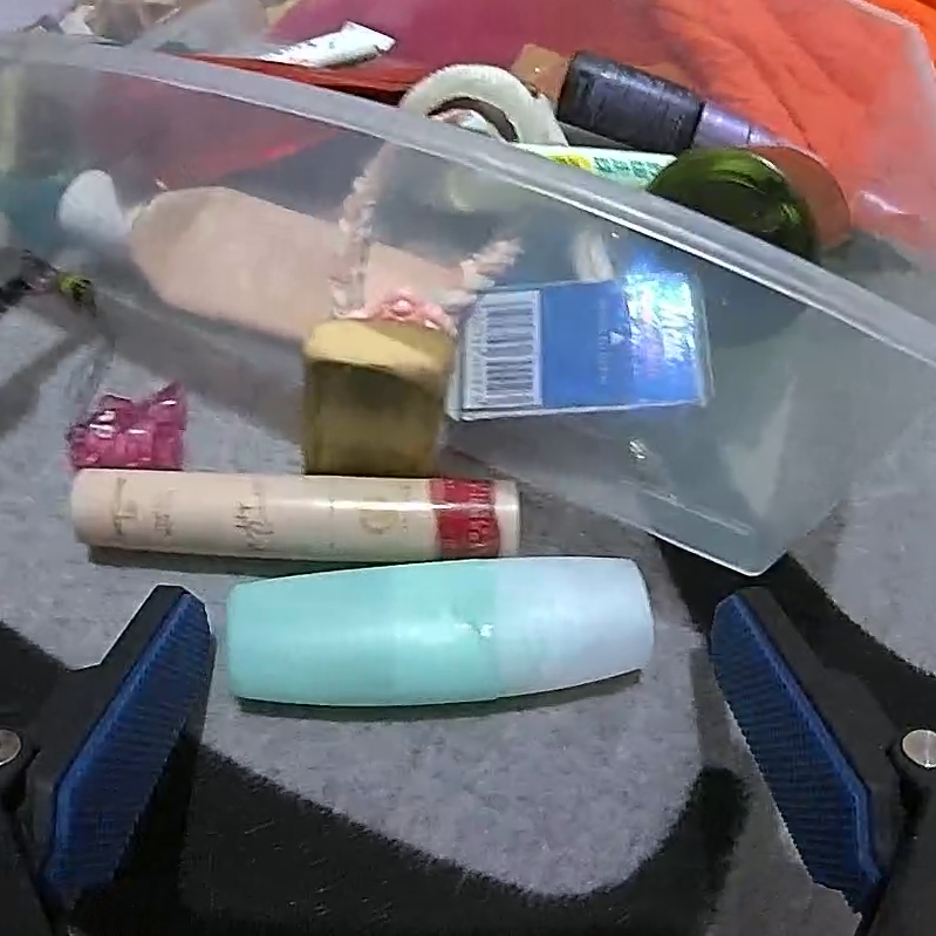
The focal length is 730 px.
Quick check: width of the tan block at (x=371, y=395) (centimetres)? 2.4 cm.
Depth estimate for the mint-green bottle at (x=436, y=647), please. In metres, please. 0.110 m.
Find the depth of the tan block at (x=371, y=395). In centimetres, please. 11.7 cm.
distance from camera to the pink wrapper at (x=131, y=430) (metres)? 0.140 m.
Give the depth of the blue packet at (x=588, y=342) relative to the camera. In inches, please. 4.2 in.
